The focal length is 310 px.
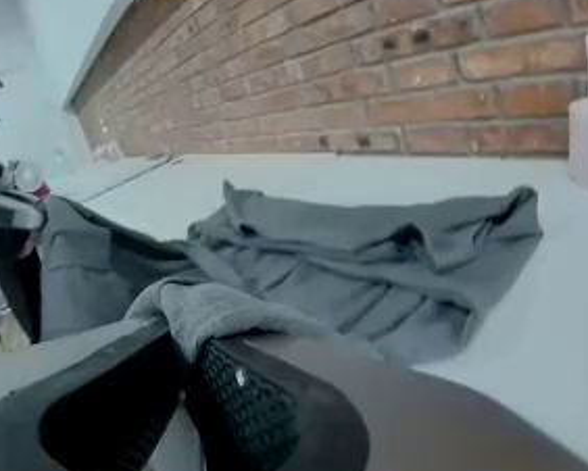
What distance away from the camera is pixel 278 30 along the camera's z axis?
637 millimetres

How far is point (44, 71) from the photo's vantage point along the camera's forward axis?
2.351 metres

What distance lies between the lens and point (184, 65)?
0.948 metres

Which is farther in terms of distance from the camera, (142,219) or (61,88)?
(61,88)

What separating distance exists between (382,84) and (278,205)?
0.309m

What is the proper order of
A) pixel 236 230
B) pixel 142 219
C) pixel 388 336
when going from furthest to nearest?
pixel 142 219 > pixel 236 230 > pixel 388 336

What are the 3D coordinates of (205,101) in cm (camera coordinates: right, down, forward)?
(-28.6, -46.0, 98.1)

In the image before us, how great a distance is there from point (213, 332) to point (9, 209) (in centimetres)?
30.8

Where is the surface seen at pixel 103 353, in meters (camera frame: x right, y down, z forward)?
(-0.049, 0.035, 0.075)

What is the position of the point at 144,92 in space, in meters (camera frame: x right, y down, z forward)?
(-0.684, -0.678, 1.269)

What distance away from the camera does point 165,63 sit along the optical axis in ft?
3.328

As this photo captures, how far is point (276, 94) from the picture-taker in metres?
0.761

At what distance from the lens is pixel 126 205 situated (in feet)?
2.867

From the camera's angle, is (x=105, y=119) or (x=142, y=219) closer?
(x=142, y=219)

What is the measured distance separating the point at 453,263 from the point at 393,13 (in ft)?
1.402

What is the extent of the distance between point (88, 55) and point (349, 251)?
1748mm

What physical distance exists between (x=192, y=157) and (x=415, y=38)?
3.037 ft

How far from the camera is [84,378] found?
63mm

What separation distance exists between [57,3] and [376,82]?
6.257ft

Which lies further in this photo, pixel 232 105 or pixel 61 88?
pixel 61 88

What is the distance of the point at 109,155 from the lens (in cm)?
179.4

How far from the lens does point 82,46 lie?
119.4 centimetres

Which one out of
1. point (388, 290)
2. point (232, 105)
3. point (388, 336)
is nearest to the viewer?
point (388, 336)
